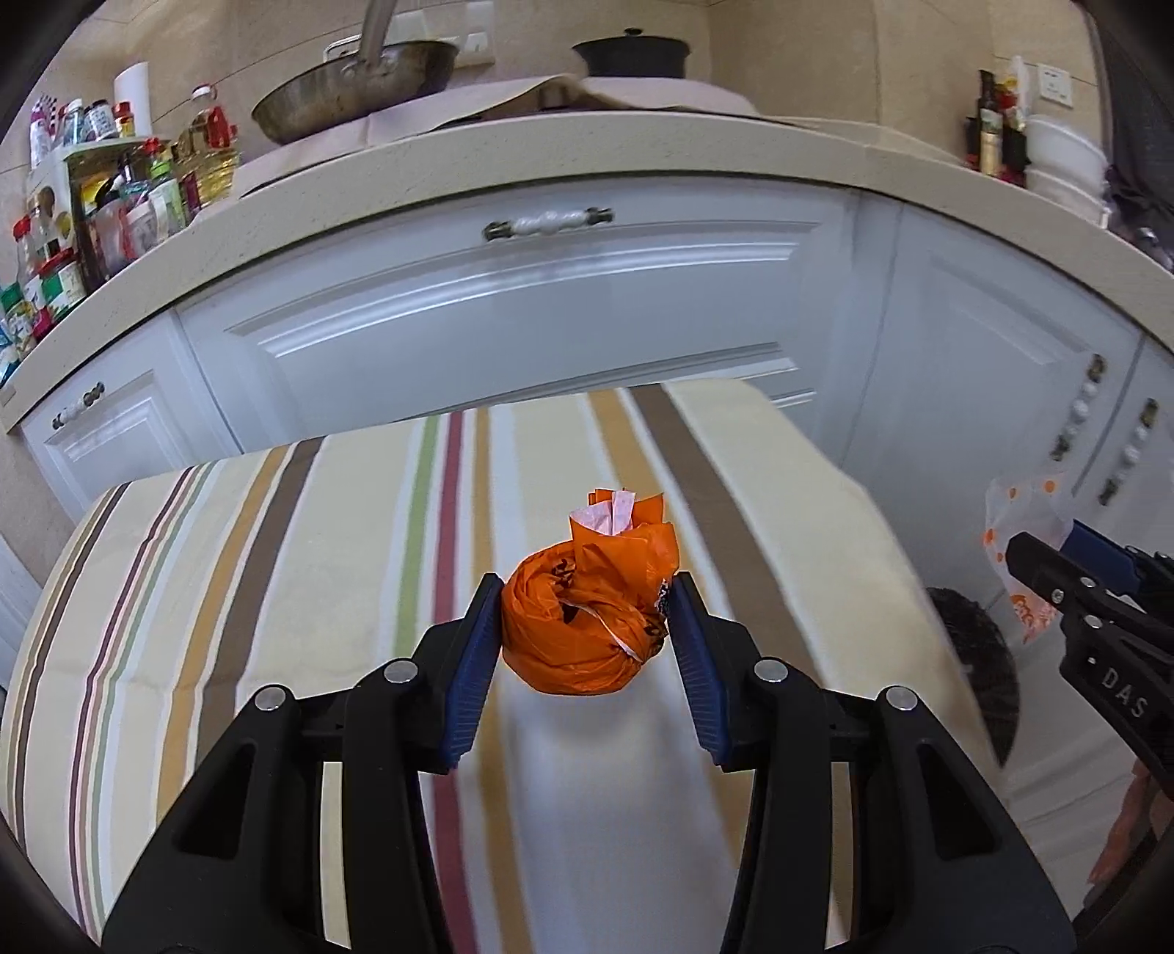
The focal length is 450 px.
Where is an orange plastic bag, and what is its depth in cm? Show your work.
Pixel: (580, 617)
Edge pixels: (506, 584), (659, 599)
Apparent size = √((659 − 506)² + (599 − 584)²) = 154 px
Physical size ≈ 3.6 cm
Distance from the camera = focal length × physical size ÷ apparent size = 450 × 3.6 ÷ 154 = 10.5 cm
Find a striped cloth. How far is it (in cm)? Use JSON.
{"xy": [585, 826], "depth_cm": 13.1}
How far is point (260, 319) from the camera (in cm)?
33.8
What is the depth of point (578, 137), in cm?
31.3
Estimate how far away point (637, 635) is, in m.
0.098
